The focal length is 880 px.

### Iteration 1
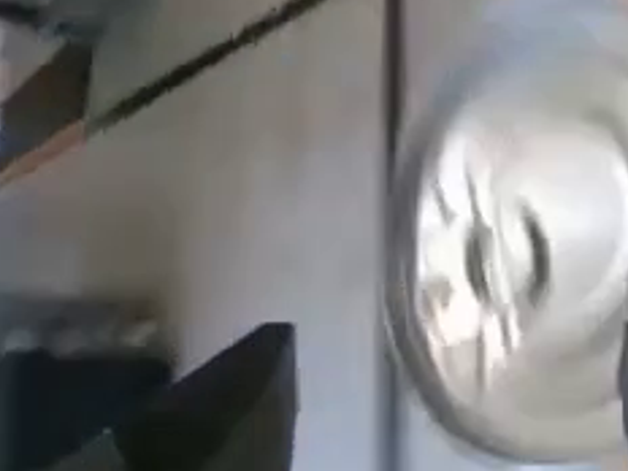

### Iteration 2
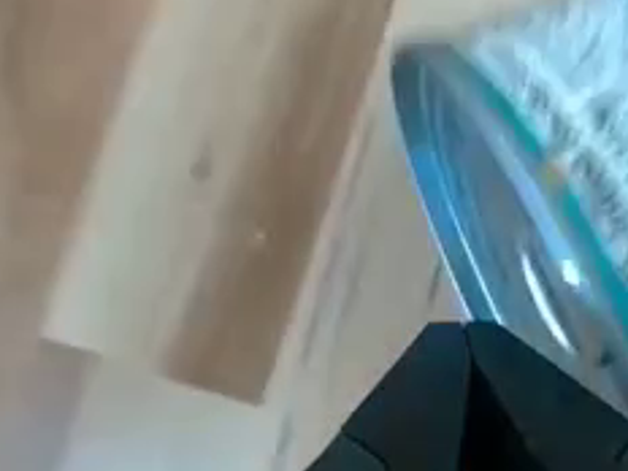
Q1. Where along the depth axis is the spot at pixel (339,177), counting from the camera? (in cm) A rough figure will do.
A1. Around 16 cm

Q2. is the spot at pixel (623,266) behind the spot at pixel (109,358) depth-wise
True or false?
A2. False

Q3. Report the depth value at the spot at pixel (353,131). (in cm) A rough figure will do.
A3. Around 16 cm

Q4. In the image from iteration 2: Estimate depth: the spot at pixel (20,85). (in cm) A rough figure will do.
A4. Around 17 cm

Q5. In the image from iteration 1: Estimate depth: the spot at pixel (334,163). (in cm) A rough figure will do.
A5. Around 218 cm

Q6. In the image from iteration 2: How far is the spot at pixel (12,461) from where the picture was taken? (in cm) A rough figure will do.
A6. Around 17 cm

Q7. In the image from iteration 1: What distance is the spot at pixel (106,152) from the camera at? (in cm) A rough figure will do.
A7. Around 352 cm

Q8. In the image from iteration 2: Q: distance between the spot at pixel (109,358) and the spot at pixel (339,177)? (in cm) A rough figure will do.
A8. Around 5 cm

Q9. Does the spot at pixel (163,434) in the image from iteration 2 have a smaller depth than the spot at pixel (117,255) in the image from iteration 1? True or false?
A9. True

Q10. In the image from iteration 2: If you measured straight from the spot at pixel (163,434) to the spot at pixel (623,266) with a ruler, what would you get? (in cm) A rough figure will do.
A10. Around 10 cm

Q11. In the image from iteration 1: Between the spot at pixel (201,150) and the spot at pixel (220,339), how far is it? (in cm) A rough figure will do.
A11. Around 63 cm

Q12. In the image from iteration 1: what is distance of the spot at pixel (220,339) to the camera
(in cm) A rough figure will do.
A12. Around 256 cm

